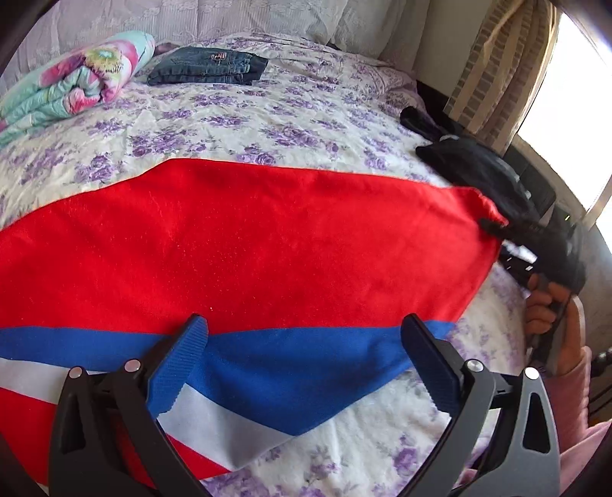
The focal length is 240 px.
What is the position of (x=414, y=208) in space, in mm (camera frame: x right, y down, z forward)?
(114, -44, 221)

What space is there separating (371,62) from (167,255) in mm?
946

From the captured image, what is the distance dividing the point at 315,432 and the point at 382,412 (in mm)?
38

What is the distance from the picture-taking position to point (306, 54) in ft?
1.69

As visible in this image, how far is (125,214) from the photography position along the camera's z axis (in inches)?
4.48

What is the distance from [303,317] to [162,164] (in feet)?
0.49

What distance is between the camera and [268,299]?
121 mm

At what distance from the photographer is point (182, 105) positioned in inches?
10.38

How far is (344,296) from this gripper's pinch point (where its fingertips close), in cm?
2.6

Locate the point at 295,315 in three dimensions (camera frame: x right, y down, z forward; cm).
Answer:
(-0.4, 3.3, 11.9)

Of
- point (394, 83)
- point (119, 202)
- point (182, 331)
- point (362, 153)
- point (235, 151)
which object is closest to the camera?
point (182, 331)

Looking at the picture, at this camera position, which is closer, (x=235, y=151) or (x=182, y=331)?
(x=182, y=331)

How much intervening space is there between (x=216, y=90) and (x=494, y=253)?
508 millimetres

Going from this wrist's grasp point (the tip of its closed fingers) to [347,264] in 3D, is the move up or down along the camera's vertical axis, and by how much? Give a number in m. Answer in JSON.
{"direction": "up", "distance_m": 0.026}

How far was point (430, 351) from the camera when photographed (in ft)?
0.26

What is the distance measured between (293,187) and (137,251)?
12.3cm

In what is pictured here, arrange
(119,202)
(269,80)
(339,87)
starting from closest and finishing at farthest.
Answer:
(119,202)
(269,80)
(339,87)

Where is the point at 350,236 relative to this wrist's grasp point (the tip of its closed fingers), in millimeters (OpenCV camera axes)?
(34, -46, 39)

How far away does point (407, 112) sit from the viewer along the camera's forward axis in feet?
1.84

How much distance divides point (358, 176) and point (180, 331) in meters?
0.19

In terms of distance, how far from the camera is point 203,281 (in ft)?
0.38

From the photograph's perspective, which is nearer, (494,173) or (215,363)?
(215,363)

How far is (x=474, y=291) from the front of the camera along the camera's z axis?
171mm

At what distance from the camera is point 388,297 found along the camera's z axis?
144mm

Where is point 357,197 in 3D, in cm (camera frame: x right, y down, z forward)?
(4.8, -4.8, 20.2)

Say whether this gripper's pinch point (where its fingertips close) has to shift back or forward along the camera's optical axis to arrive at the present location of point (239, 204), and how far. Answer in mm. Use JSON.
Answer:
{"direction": "forward", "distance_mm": 25}

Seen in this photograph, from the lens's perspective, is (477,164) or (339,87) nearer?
(477,164)
